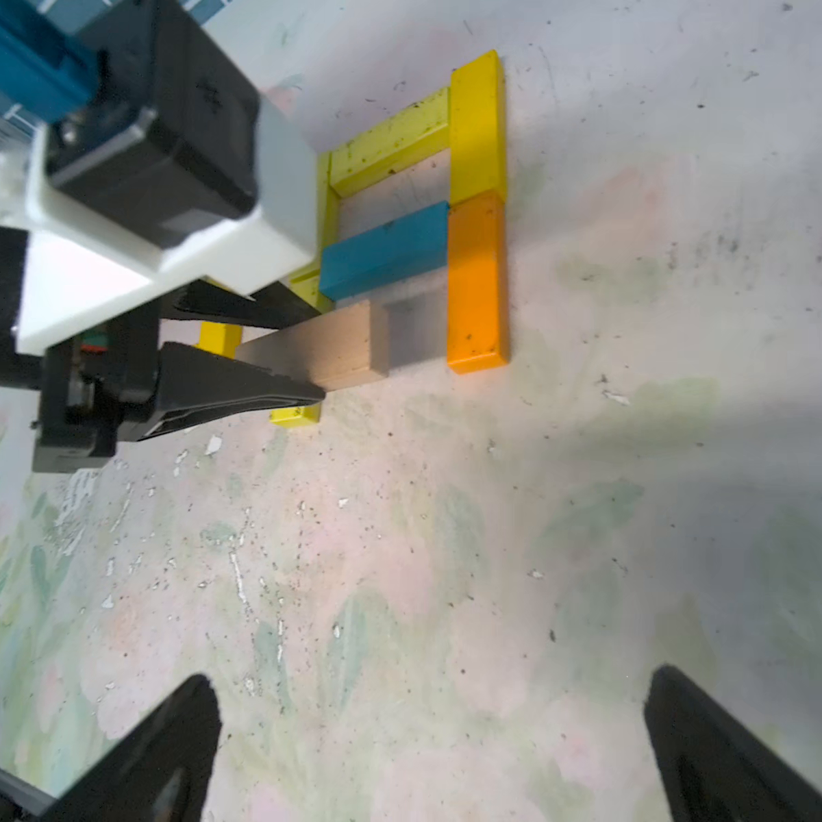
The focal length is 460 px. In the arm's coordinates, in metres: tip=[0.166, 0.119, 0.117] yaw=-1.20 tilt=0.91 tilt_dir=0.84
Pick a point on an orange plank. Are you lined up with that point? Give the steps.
Orange plank: at (476, 224)
Spot straight below the gripper: (561, 641)
Error right in the image: about -0.024 m
Error up in the image: about 0.189 m
Image right, in the arm's axes = (cos(yaw), sin(yaw)) = (cos(-1.20), sin(-1.20)) = (0.362, -0.932)
Image up, in the arm's axes = (-sin(yaw), cos(yaw)) = (0.932, 0.362)
Move = error right * image right + error up * image up = -0.024 * (0.362, -0.932) + 0.189 * (0.932, 0.362) = (0.167, 0.091) m
Goal = tip + move = (0.166, 0.119) + (0.167, 0.091) = (0.333, 0.210) m
Distance to move = sqrt(0.167^2 + 0.091^2) = 0.190 m
Lined up (within 0.02 m)? 0.190 >= 0.02, so no
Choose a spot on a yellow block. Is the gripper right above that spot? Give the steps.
Yellow block: at (407, 138)
Spot straight below the gripper: (561, 641)
Error right in the image: about -0.067 m
Error up in the image: about 0.266 m
Image right, in the arm's axes = (cos(yaw), sin(yaw)) = (cos(-1.20), sin(-1.20)) = (0.362, -0.932)
Image up, in the arm's axes = (-sin(yaw), cos(yaw)) = (0.932, 0.362)
Move = error right * image right + error up * image up = -0.067 * (0.362, -0.932) + 0.266 * (0.932, 0.362) = (0.224, 0.159) m
Goal = tip + move = (0.166, 0.119) + (0.224, 0.159) = (0.390, 0.278) m
Distance to move = sqrt(0.224^2 + 0.159^2) = 0.275 m
Lined up (within 0.02 m)? 0.275 >= 0.02, so no
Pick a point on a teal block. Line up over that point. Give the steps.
Teal block: at (394, 252)
Spot straight below the gripper: (561, 641)
Error right in the image: about -0.075 m
Error up in the image: about 0.191 m
Image right, in the arm's axes = (cos(yaw), sin(yaw)) = (cos(-1.20), sin(-1.20)) = (0.362, -0.932)
Image up, in the arm's axes = (-sin(yaw), cos(yaw)) = (0.932, 0.362)
Move = error right * image right + error up * image up = -0.075 * (0.362, -0.932) + 0.191 * (0.932, 0.362) = (0.151, 0.139) m
Goal = tip + move = (0.166, 0.119) + (0.151, 0.139) = (0.317, 0.258) m
Distance to move = sqrt(0.151^2 + 0.139^2) = 0.205 m
Lined up before moving (within 0.02 m)? 0.205 >= 0.02, so no
